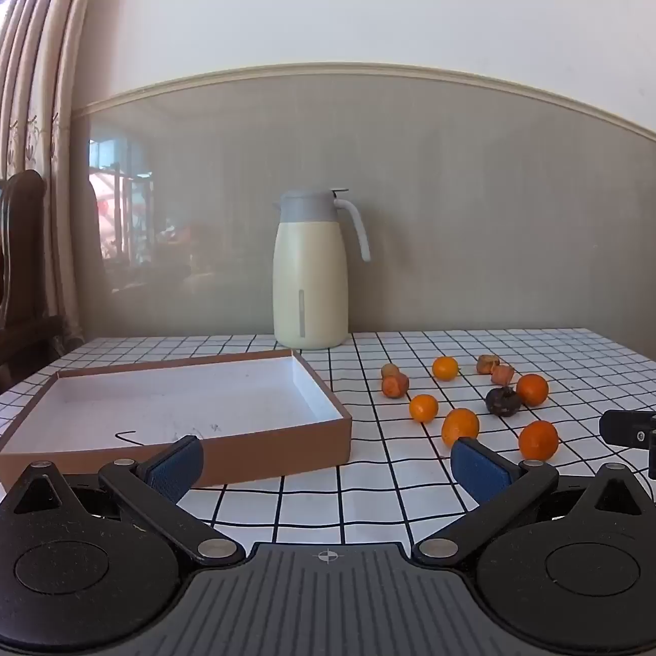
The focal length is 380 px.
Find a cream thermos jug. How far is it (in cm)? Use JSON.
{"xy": [310, 269], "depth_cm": 60.3}
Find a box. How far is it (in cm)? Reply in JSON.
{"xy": [265, 418], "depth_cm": 40.4}
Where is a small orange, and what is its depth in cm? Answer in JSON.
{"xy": [540, 436], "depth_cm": 29.3}
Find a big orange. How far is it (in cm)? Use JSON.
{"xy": [461, 422], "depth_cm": 32.8}
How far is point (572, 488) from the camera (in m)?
0.08
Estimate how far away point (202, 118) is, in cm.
64.7
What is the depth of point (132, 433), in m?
0.36
